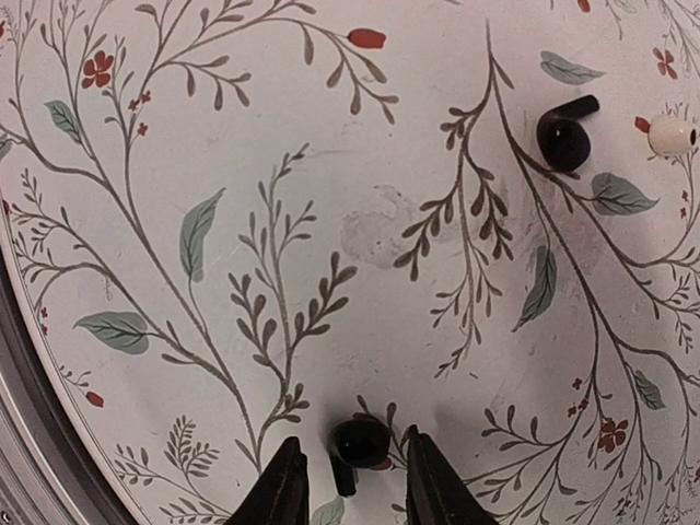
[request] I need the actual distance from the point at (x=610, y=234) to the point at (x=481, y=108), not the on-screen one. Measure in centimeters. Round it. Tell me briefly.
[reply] The real-world distance between the point at (x=610, y=234) and the point at (x=481, y=108) is approximately 6 centimeters.
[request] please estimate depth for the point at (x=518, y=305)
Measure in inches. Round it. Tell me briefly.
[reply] Measured from the camera, the point at (x=518, y=305) is 4 inches away.
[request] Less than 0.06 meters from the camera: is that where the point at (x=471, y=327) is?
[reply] no
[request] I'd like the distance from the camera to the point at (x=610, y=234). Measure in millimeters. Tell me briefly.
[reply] Relative to the camera, the point at (x=610, y=234) sits at a depth of 102 millimeters.
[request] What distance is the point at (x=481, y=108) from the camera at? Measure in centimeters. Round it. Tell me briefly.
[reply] The point at (x=481, y=108) lies at roughly 10 centimeters from the camera.
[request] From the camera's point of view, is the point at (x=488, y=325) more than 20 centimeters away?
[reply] no
